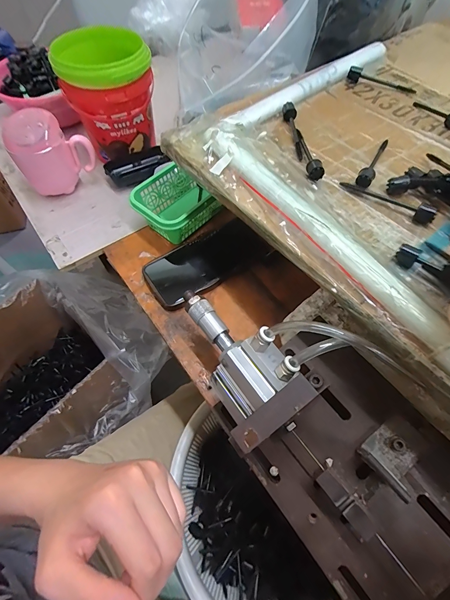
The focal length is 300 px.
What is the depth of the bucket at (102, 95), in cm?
47.6
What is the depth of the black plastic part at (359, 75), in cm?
38.3
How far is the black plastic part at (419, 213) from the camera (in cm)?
27.6
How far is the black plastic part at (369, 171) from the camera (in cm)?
30.1
